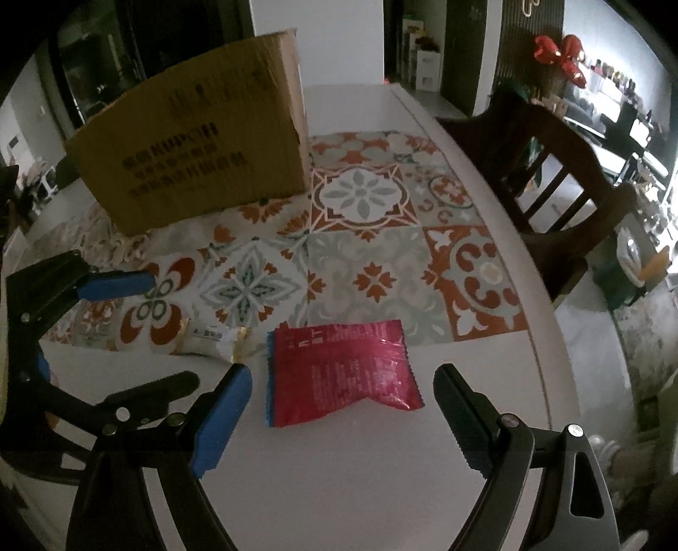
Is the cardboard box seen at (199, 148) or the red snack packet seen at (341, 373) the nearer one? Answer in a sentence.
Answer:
Of the two, the cardboard box seen at (199, 148) and the red snack packet seen at (341, 373), the one nearest the camera is the red snack packet.
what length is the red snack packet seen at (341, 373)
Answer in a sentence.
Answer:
The estimated length of the red snack packet seen at (341, 373) is 7.6 cm.
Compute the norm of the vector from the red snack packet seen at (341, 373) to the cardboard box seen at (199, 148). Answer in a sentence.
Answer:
distance from the red snack packet seen at (341, 373) to the cardboard box seen at (199, 148) is roughly 19.9 cm
